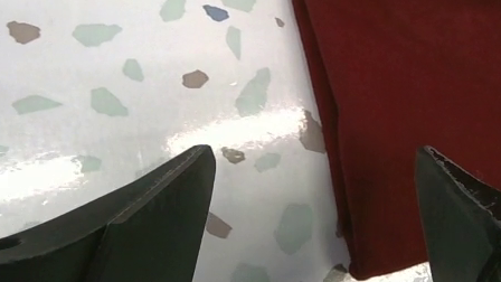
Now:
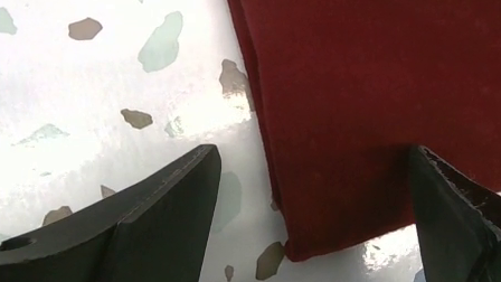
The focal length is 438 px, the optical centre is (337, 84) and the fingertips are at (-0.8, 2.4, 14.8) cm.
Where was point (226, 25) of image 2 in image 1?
[305, 81]
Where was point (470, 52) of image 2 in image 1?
[498, 113]
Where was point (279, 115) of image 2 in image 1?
[350, 155]
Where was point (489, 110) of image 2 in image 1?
out of view
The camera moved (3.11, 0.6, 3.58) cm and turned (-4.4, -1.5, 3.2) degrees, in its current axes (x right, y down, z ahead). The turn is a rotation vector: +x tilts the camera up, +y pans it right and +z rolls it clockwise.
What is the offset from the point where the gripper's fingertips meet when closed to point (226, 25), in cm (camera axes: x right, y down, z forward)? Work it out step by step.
Match in image 1: (305, 81)
Lens distortion: small
With the camera's turn undone = (305, 81) rotated by (4.4, 1.5, -3.2) degrees = (315, 49)
Disparity in x = 315 - 226 = 89 px
Pixels from centre = 315 - 337 = -22 px
Depth = (focal length * move right - pixels from centre * move ahead) / disparity = (438 * 3.11 - (-22) * 3.58) / 89 = (1362.18 - (-78.76)) / 89 = 1440.94 / 89 = 16.2 cm
Right of the camera = (x - centre x) * depth / focal length = (226 - 337) * 16.2 / 438 = -4.1 cm
Down from the camera = (y - centre y) * depth / focal length = (25 - 84) * 16.2 / 438 = -2.2 cm
From the fingertips = (right, down, depth) - fingertips = (-4.1, -2.2, 16.2) - (-0.8, 2.4, 14.8) = (-3.3, -4.6, 1.4) cm
If I closed now, would that point be between the fingertips? no
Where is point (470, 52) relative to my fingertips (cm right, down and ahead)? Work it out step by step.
Match in image 1: (498, 113)
Lens distortion: small
With the camera's turn undone = (498, 113) rotated by (4.4, 1.5, -3.2) degrees = (511, 70)
Disparity in x = 511 - 470 = 41 px
Pixels from centre = 511 - 337 = 174 px
Depth = (focal length * move right - pixels from centre * move ahead) / disparity = (438 * 3.11 - 174 * 3.58) / 41 = (1362.18 - 622.92) / 41 = 739.26 / 41 = 18.0 cm
Right of the camera = (x - centre x) * depth / focal length = (470 - 337) * 18.0 / 438 = 5.5 cm
Down from the camera = (y - centre y) * depth / focal length = (52 - 84) * 18.0 / 438 = -1.3 cm
From the fingertips = (right, down, depth) - fingertips = (5.5, -1.3, 18.0) - (-0.8, 2.4, 14.8) = (6.3, -3.7, 3.2) cm
If I closed now, would that point be between the fingertips? no
